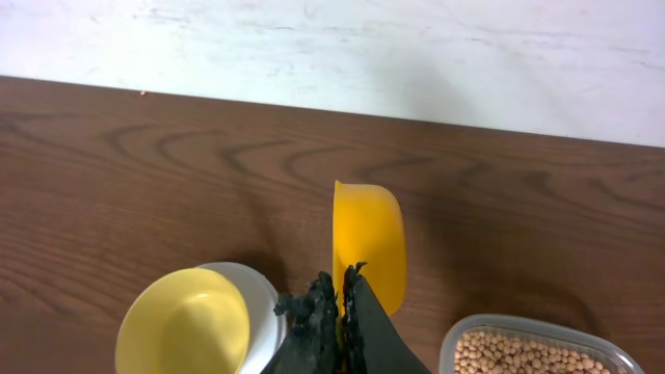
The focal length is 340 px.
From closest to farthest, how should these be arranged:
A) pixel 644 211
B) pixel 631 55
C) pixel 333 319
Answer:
pixel 333 319
pixel 631 55
pixel 644 211

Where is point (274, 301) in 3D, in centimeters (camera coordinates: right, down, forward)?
(-5.6, 12.1, 35.0)

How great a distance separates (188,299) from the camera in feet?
1.134

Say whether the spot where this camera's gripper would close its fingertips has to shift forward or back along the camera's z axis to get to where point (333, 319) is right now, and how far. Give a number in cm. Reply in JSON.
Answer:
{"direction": "back", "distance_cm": 2.0}

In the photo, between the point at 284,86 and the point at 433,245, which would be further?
the point at 284,86

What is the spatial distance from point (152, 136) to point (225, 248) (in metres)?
0.233

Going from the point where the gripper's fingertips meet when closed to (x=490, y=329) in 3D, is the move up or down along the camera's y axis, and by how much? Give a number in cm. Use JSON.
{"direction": "down", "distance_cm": 9.6}

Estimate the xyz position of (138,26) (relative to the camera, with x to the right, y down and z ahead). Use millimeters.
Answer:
(-258, -215, 454)

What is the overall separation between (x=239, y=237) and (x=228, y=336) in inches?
4.99

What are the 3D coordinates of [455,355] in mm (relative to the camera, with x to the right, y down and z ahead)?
(112, 151, 296)

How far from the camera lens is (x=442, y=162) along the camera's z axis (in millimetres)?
466

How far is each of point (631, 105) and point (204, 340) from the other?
56.6cm

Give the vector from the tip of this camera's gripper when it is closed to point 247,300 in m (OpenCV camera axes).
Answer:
(-0.084, 0.085, 0.253)

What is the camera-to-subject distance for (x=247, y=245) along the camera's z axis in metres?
0.420

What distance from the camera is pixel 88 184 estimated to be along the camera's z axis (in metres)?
0.480

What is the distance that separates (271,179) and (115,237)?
0.215 meters

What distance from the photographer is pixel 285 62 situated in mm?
460

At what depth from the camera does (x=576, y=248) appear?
396mm

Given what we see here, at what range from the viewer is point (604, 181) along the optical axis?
1.442ft

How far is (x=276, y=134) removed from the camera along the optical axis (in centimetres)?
50.6

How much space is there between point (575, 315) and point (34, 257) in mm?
648

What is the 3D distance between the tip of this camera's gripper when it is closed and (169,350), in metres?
0.308

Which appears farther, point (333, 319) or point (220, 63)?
point (220, 63)

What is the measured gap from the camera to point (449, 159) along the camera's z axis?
46.8 centimetres

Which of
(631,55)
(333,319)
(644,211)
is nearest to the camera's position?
(333,319)

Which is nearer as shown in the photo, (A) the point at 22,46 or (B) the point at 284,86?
(B) the point at 284,86

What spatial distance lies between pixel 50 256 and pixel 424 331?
46.9 centimetres
